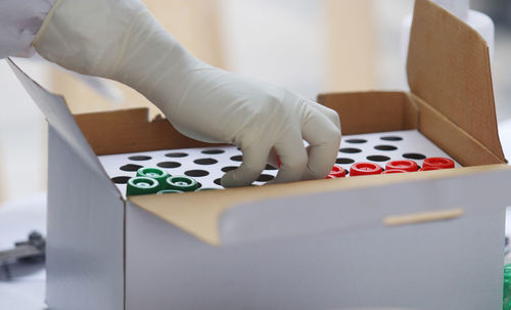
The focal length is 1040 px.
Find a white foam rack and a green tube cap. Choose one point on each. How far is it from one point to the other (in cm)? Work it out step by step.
White foam rack: pixel (231, 158), depth ≈ 52.5 cm
Green tube cap: pixel (141, 186), depth ≈ 44.2 cm
Gap across the image ≈ 3.8 cm
Depth gap = 52.5 − 44.2 = 8.3 cm
Distance = √(gap across the image² + depth gap²) = √(3.8² + 8.3²) = 9.1 cm
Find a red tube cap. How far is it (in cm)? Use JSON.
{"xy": [365, 169], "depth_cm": 48.5}
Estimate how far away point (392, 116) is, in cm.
58.6
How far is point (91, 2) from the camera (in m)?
0.448
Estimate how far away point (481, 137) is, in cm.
47.7
